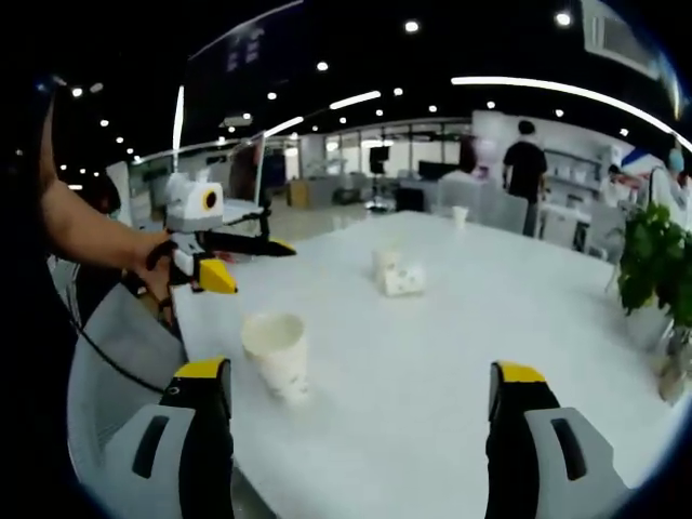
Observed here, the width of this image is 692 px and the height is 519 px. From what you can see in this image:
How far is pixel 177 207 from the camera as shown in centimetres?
21.4

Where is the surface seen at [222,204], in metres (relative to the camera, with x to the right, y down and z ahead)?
(-0.186, -0.079, 0.267)

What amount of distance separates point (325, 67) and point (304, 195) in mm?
3246

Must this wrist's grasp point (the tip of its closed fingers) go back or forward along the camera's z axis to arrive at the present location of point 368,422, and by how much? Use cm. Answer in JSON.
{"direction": "forward", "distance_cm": 8.9}

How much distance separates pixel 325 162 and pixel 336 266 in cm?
590.7

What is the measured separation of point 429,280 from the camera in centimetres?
52.8

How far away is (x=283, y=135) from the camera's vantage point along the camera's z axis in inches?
210.88

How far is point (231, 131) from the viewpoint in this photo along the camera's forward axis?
490.7cm

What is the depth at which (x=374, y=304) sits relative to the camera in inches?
17.61

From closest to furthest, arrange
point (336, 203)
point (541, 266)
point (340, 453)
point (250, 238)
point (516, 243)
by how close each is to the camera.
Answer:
1. point (340, 453)
2. point (250, 238)
3. point (541, 266)
4. point (516, 243)
5. point (336, 203)

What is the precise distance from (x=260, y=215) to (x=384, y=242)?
1.387 feet

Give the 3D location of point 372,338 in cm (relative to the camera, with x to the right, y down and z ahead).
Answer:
(2.4, 12.4, 35.5)

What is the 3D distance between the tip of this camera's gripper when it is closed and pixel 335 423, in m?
0.161

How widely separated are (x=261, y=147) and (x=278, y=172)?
18.610 feet

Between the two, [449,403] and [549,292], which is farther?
[549,292]

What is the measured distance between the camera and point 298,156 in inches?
221.02

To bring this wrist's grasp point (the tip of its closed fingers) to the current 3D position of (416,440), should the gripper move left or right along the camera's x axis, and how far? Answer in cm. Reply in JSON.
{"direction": "right", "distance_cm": 5.3}

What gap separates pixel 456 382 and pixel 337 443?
0.570 ft

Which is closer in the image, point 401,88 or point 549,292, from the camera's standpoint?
point 549,292

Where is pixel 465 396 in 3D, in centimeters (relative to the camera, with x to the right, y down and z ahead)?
(13.9, 17.3, 23.5)

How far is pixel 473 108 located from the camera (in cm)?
376.8

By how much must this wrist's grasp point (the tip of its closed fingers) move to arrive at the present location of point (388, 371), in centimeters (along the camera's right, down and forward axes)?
(3.1, 9.6, 16.3)

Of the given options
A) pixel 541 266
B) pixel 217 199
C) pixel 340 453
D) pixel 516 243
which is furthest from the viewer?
pixel 516 243

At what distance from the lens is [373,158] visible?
465.4cm

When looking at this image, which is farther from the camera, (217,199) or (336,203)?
(336,203)

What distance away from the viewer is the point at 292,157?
5517mm

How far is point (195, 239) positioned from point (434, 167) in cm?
545.5
